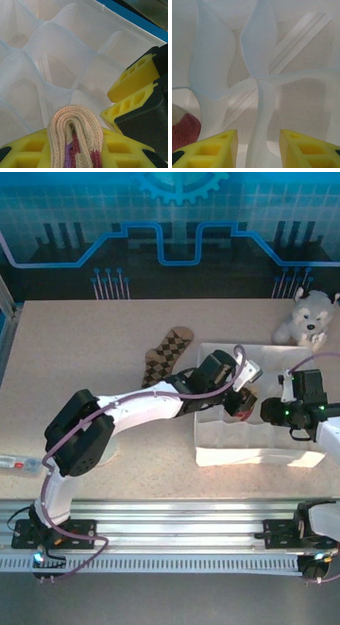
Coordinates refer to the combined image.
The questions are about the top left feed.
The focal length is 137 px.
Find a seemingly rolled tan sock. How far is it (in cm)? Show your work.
Position in the image: (67, 122)
Edge pixels: (48, 136), (103, 136)
Apparent size = 103 - 48 = 55 px
True size ≈ 2.6 cm
Depth = focal length * true size / apparent size = 137 * 2.6 / 55 = 6.5 cm
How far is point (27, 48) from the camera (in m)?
0.166
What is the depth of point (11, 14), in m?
0.210
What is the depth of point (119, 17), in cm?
19.7
